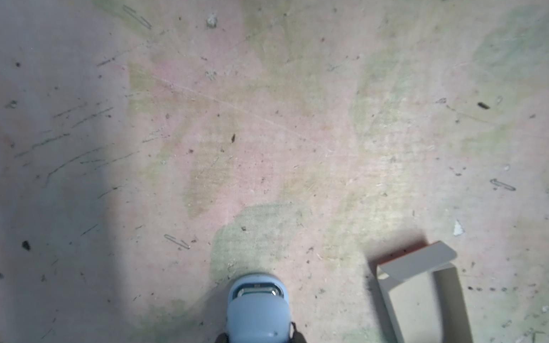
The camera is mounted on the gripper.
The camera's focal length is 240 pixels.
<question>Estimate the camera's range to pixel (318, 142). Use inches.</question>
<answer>4.2 inches</answer>
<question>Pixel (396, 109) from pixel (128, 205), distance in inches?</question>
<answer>4.8 inches</answer>
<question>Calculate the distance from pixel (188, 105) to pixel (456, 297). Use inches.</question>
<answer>5.7 inches</answer>
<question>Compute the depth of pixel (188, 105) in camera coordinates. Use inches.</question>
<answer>4.0 inches</answer>
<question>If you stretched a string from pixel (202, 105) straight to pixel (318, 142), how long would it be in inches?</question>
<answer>2.0 inches</answer>
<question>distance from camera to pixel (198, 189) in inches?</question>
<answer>4.1 inches</answer>
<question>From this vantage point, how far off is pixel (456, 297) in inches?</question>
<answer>4.4 inches</answer>
